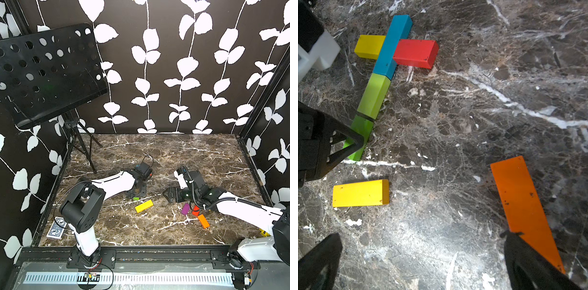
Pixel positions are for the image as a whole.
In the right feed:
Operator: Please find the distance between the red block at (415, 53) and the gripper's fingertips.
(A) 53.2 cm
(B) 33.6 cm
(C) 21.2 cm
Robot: C
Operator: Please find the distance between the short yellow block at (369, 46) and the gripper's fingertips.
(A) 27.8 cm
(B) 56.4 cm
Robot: A
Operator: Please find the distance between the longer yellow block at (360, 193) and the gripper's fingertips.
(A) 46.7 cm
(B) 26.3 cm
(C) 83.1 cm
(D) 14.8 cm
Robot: D
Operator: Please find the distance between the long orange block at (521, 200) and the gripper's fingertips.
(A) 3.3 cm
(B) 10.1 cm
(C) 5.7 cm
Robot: B
